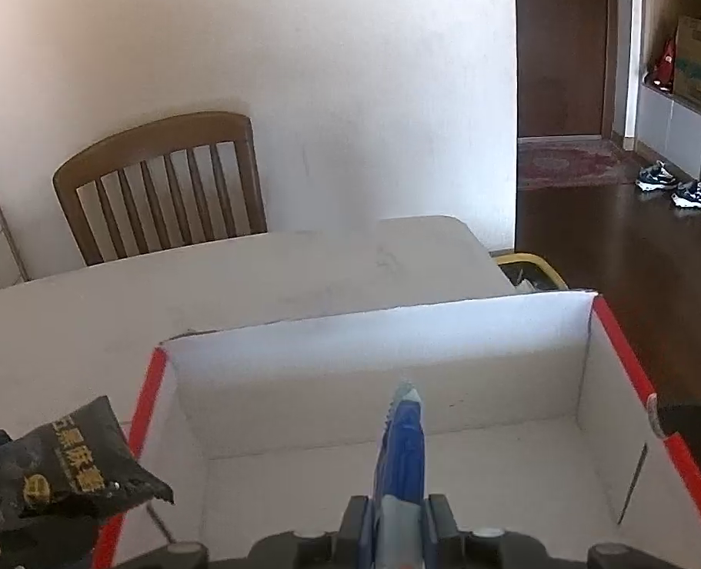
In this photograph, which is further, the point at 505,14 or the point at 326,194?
the point at 326,194

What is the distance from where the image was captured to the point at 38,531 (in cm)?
14.3

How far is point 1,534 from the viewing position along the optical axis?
13.0cm

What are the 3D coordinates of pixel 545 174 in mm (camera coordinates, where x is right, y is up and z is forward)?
(920, 548, 2614)

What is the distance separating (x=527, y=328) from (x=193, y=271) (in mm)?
417

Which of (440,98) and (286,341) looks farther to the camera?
(440,98)

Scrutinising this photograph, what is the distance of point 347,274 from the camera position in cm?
59.1

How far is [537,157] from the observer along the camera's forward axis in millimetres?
2792

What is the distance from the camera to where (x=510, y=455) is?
36.3 cm

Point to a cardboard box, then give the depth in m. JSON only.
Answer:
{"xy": [382, 341], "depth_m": 0.348}

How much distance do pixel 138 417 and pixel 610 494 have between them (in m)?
0.287

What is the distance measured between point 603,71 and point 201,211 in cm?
251.2

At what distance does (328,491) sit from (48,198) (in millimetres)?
1232

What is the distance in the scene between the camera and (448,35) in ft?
3.876

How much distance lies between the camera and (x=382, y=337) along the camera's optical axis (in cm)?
34.8

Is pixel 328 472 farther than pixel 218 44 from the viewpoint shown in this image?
No

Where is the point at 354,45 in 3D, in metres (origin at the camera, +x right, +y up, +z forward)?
(0.000, 0.528, 1.183)

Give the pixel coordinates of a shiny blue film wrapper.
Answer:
[402, 464]

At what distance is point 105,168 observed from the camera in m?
1.158
